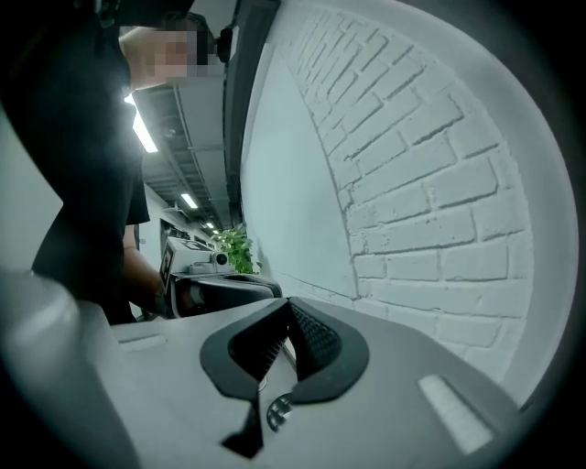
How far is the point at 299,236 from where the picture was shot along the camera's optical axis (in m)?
0.662

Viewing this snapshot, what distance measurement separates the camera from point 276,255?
3.450 ft

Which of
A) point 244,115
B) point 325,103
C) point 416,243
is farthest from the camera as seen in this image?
point 244,115

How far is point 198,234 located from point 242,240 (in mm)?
4897

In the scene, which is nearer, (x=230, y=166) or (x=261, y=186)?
(x=261, y=186)

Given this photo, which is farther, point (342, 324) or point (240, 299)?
point (240, 299)

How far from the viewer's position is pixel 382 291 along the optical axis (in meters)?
0.296

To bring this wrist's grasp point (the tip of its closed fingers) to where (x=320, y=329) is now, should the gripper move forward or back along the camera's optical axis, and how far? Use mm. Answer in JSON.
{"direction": "back", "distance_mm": 37}

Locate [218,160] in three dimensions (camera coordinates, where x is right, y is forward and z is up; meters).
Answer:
(-1.332, 2.140, 1.268)

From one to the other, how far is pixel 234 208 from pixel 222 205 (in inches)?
22.13

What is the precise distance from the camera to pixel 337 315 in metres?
0.078

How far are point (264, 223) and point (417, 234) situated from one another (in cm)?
119.9

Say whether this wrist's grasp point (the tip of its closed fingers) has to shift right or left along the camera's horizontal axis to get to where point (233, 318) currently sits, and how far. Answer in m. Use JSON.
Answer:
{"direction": "left", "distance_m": 0.028}

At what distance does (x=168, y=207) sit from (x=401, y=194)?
5194 mm

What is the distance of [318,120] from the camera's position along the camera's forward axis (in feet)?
1.327

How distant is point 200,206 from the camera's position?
4.100m

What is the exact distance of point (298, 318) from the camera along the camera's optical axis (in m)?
0.090

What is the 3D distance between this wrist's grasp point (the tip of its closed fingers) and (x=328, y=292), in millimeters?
462

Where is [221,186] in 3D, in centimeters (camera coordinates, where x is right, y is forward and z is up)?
(-171.0, 299.2, 107.9)

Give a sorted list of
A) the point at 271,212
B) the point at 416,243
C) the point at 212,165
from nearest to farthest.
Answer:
the point at 416,243, the point at 271,212, the point at 212,165

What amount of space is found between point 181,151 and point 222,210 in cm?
262.4

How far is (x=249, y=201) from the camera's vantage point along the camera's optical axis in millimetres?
1988

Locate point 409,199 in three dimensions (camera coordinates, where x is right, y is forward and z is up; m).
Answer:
(0.225, 0.218, 0.063)

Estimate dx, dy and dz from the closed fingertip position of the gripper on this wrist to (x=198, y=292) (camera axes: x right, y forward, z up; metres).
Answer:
(-0.096, 0.020, -0.013)

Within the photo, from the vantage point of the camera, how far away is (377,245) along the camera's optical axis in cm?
30.0

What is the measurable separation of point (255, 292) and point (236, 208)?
193.74 inches

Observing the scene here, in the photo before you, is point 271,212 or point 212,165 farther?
point 212,165
